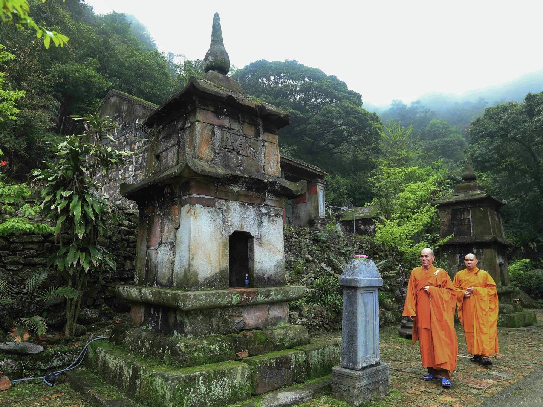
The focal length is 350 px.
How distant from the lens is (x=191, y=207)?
3966 millimetres

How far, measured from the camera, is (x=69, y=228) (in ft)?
16.2

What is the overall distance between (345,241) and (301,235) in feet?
6.59

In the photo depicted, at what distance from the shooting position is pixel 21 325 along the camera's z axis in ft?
15.1

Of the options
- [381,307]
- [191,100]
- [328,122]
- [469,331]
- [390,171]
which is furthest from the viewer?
[328,122]

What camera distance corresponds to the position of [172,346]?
3.50 metres

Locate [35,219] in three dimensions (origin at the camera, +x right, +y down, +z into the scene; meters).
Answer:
(-3.95, 0.27, 5.65)

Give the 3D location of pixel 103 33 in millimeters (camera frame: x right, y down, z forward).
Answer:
(-11448, -11491, 23593)

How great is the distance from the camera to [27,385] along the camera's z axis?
13.6 ft

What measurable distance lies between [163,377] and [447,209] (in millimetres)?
10256

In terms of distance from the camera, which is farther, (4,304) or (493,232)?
(493,232)

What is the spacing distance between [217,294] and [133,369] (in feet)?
3.79

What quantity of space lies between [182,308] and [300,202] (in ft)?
51.3

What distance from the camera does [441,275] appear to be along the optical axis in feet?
17.0

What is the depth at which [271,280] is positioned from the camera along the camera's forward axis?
4579 mm

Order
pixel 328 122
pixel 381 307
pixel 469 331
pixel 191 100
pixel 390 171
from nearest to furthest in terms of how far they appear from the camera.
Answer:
pixel 191 100 → pixel 469 331 → pixel 381 307 → pixel 390 171 → pixel 328 122

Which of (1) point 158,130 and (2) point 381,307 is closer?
(1) point 158,130

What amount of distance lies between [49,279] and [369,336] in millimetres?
4832

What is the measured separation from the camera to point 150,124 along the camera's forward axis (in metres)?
5.17

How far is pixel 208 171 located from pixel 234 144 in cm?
85

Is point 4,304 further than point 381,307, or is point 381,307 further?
point 381,307

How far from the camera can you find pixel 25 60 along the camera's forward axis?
1349 centimetres

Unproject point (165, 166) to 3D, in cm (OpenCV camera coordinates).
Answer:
(-144, -49, 469)
